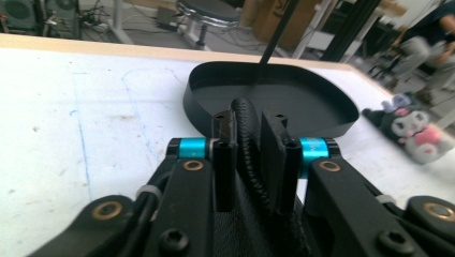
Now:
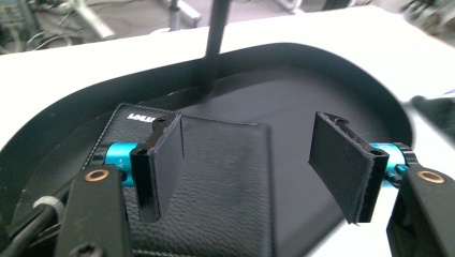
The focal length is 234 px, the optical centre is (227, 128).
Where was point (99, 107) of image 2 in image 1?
[209, 73]
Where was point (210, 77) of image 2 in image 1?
[258, 73]
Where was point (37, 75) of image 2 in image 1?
[169, 56]
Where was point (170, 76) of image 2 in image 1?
[240, 68]
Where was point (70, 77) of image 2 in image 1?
[184, 61]
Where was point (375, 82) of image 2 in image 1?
[342, 94]
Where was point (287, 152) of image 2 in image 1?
[294, 115]
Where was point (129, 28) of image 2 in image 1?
hidden
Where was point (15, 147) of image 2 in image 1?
[190, 75]
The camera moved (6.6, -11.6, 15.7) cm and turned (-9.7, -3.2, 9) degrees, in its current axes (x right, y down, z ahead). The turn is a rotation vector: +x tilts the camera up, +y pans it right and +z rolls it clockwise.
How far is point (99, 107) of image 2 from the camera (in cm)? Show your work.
In image 1: (209, 73)
Lens distortion: small
With the camera's turn undone = (209, 73) rotated by (9.7, 3.2, -9) degrees = (209, 32)
Parallax in x = 209 - 99 = 110 px
Pixels from centre = 209 - 227 = -18 px
Depth = (focal length * move right - pixels from centre * move ahead) / parallax = (234 * 6.6 - (-18) * 15.7) / 110 = (1544.4 - (-282.6)) / 110 = 1827 / 110 = 16.6 cm
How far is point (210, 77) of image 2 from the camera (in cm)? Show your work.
In image 1: (258, 73)
Lens distortion: small
With the camera's turn undone = (258, 73) rotated by (9.7, 3.2, -9) degrees = (261, 23)
Parallax in y = 23 - 77 = -54 px
Pixels from centre = 23 - 128 = -105 px
Depth = (focal length * move down - pixels from centre * move ahead) / parallax = (234 * (-11.6) - (-105) * 15.7) / (-54) = (-2714.4 - (-1648.5)) / (-54) = -1065.9 / (-54) = 19.7 cm
